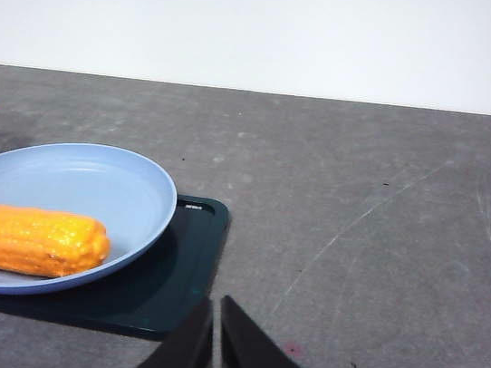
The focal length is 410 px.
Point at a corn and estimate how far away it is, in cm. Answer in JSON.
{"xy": [39, 242], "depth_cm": 26.9}
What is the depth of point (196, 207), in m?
0.391
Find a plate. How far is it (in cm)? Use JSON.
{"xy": [111, 184], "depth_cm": 39.6}
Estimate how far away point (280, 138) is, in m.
0.549
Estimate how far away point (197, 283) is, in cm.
30.1
